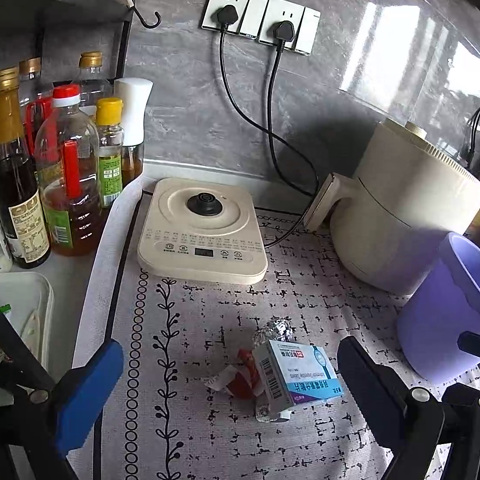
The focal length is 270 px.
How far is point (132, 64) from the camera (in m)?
0.319
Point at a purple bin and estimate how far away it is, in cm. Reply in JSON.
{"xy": [434, 331], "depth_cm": 26.9}
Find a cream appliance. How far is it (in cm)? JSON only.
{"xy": [201, 232], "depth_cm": 37.4}
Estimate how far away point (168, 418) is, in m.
0.217
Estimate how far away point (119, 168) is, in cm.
34.3
